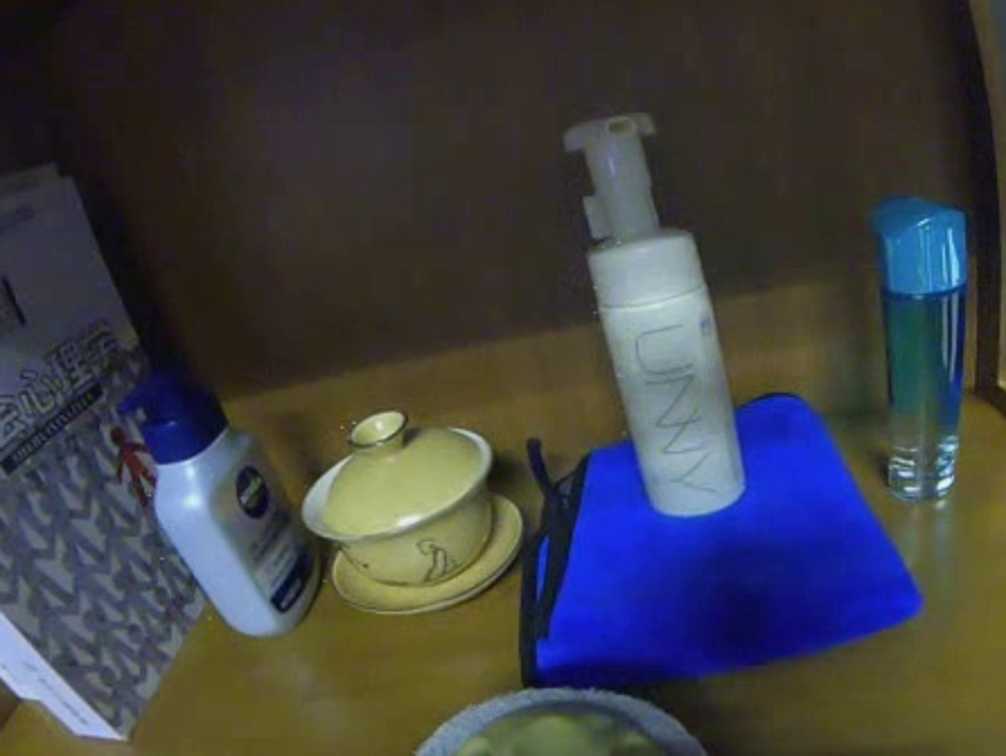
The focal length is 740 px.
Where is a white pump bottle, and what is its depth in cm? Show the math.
Pixel: (664, 387)
Opposite edges: (600, 329), (710, 304)
Apparent size = sqrt((710 - 600)**2 + (329 - 304)**2) = 113 px
Real size ~ 4.3 cm
Depth = focal length * real size / apparent size = 740 * 4.3 / 113 = 28.2 cm
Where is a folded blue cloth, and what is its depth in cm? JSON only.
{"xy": [736, 578], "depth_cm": 26.5}
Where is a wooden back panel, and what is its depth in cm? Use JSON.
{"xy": [431, 93], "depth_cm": 29.5}
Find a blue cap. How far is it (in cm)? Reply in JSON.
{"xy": [174, 418], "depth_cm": 26.5}
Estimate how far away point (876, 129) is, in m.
0.29
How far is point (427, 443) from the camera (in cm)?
30.3
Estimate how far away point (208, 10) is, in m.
0.26
